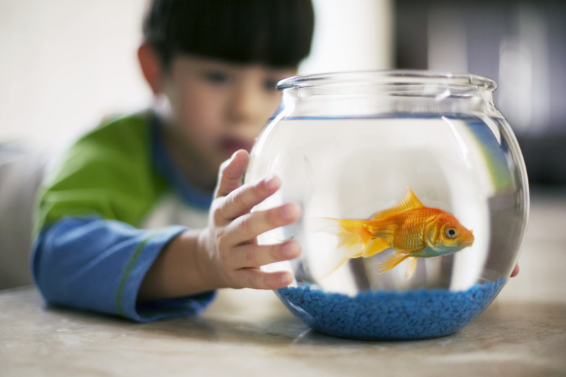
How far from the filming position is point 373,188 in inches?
17.6

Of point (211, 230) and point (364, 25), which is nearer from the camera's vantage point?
point (211, 230)

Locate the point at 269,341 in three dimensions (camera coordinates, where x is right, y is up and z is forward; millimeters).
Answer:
(-12, -146, 510)

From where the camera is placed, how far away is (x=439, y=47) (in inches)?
152

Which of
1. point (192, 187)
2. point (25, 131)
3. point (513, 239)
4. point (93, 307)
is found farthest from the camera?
point (25, 131)

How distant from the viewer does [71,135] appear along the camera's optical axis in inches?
93.0

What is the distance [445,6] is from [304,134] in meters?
3.75

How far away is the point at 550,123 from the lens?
381cm

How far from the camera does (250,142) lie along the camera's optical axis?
119 centimetres

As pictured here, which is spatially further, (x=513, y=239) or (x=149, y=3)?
(x=149, y=3)

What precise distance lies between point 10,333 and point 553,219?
6.77ft

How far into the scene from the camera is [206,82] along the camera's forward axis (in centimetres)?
117

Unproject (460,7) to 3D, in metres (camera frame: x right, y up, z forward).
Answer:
(1.27, 1.29, 3.83)

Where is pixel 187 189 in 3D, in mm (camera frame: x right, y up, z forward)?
(-235, -3, 1316)

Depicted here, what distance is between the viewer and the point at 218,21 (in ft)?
3.70

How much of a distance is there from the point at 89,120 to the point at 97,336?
226cm

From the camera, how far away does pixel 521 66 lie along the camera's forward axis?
377cm

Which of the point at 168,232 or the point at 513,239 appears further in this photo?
the point at 168,232

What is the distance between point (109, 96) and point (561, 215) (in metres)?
2.20

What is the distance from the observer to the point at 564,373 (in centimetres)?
42

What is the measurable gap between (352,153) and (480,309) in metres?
0.19

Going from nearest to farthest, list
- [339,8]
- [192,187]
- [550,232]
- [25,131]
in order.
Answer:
[192,187], [550,232], [25,131], [339,8]

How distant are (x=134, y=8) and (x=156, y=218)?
6.13 feet
